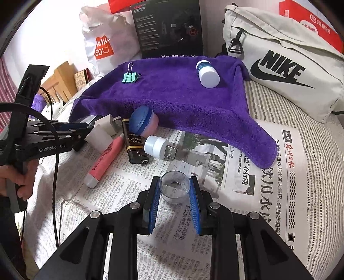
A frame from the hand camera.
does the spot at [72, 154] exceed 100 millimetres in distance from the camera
Yes
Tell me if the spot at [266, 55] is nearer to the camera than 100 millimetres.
No
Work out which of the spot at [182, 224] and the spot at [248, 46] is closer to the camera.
spot at [182, 224]
